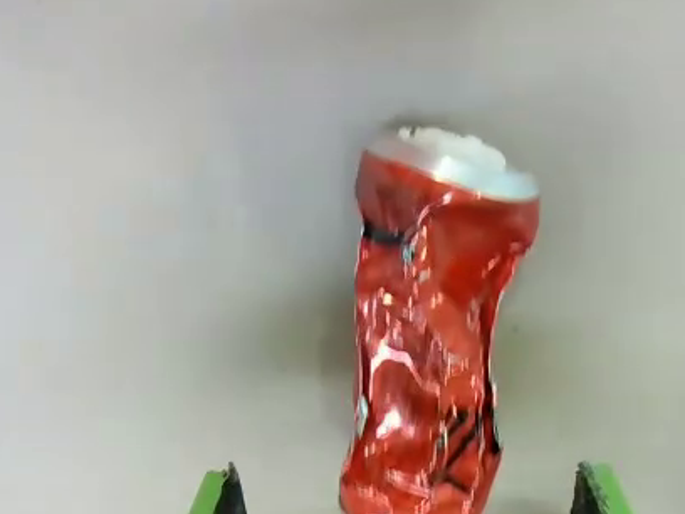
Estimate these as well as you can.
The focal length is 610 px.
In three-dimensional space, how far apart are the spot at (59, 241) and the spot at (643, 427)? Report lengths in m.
0.240 m

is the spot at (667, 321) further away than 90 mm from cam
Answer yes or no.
yes

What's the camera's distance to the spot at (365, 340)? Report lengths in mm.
181 mm

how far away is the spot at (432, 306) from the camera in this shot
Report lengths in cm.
16.9 cm

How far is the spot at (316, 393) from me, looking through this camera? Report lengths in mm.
223 mm

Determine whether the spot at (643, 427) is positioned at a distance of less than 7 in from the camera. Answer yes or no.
no

